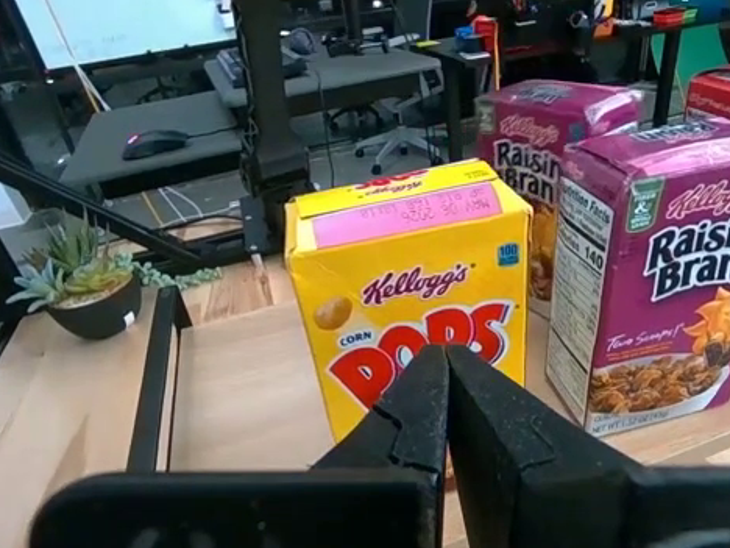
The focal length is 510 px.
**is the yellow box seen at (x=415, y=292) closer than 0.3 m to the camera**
yes

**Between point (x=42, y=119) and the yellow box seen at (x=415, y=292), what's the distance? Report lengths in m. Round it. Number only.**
3.7

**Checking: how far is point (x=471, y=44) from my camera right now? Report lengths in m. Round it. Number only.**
2.6

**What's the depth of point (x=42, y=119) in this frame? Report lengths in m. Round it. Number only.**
3.2

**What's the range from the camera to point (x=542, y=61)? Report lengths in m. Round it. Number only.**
2.6

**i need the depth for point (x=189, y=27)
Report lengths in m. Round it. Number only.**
3.0

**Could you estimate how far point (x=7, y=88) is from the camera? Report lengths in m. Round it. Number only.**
3.1

